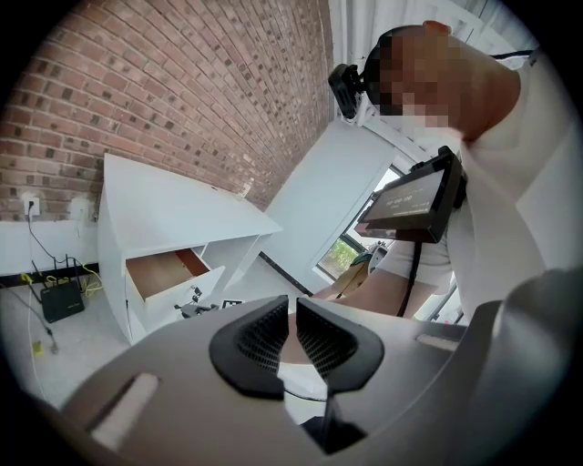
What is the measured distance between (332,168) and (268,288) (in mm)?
2035

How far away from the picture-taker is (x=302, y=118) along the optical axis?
4.569 feet

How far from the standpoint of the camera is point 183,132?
0.583 meters

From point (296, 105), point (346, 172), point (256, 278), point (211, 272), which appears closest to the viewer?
point (211, 272)

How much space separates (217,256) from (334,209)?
1.733 m

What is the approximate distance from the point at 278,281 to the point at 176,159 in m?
1.891

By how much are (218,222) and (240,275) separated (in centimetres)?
104.2

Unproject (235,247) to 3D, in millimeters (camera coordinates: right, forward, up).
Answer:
(-473, 1114, -139)

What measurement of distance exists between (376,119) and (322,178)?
1.463m

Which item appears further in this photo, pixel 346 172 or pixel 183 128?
pixel 346 172

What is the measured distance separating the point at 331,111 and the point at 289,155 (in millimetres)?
1069

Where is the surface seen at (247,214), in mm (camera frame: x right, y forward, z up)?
(-342, 1036, 127)

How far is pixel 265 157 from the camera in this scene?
139.6 cm

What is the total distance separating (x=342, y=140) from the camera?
200.9 centimetres

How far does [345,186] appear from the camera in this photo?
6.687ft

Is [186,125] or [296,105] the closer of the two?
[186,125]

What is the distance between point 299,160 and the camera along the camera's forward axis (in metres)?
2.103

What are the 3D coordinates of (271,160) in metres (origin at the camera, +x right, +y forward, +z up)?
(-0.241, 1.517, 0.830)

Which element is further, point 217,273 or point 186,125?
point 186,125

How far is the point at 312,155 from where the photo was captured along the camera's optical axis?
211.9 centimetres

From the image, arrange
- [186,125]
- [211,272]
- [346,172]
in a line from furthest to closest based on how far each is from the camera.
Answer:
[346,172], [186,125], [211,272]

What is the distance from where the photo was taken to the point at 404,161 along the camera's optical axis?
1.802m

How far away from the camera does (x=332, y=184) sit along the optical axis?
2079mm
